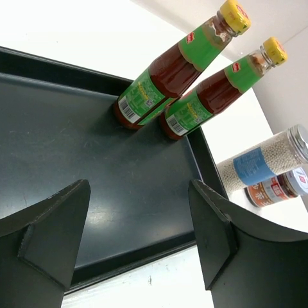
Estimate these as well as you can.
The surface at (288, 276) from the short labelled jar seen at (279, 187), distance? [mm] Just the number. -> 436
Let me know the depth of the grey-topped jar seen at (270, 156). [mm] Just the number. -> 374
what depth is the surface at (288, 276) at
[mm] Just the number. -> 51
